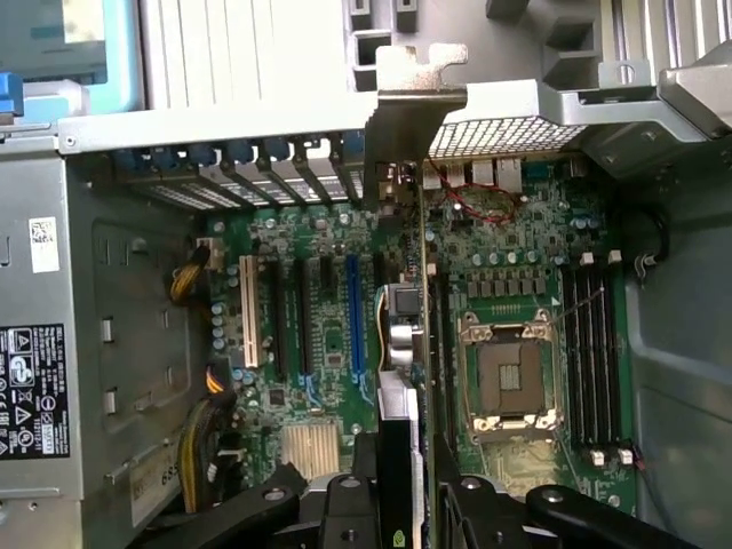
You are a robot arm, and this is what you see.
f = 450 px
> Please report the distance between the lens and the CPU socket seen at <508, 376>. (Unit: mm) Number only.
344
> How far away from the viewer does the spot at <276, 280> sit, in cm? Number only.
35.5
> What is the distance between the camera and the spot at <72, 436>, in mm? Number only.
213
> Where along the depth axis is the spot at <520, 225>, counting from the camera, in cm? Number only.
34.7
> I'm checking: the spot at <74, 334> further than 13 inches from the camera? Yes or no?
No
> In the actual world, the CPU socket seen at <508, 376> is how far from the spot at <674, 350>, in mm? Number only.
110
